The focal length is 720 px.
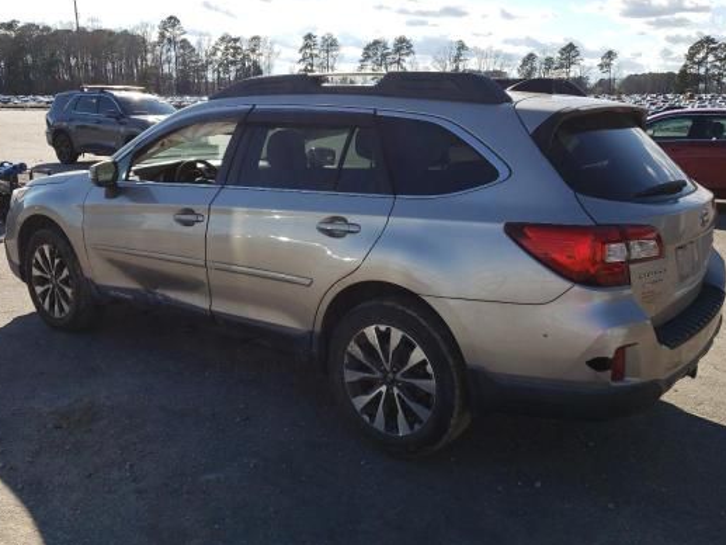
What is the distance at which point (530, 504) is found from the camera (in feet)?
10.6

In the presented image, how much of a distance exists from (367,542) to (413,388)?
80 cm

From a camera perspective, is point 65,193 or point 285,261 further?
point 65,193

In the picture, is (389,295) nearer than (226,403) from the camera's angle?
Yes

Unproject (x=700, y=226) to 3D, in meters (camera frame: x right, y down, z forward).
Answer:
(1.68, -0.23, 3.59)

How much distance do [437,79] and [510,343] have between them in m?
1.38

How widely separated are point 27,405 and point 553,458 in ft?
9.72

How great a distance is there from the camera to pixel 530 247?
3.02 m

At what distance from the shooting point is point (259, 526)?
9.98ft

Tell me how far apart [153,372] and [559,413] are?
2671mm

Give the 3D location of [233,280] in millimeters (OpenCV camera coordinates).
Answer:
(-735, 44, 4091)

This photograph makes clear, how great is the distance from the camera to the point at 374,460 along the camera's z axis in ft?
11.9

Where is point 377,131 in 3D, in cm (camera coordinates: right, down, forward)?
(7, -71, 364)

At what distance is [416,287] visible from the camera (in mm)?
3297

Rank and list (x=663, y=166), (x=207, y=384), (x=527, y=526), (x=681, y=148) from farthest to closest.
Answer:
(x=681, y=148)
(x=207, y=384)
(x=663, y=166)
(x=527, y=526)

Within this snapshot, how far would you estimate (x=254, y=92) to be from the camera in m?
4.31

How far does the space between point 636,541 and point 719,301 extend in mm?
1447

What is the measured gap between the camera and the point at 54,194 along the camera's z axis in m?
5.13

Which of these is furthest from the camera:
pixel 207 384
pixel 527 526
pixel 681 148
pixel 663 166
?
pixel 681 148

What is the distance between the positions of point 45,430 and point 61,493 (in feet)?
2.29

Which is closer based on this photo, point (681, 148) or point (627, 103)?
point (627, 103)

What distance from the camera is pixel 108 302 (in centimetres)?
504

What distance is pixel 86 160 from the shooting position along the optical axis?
1849cm
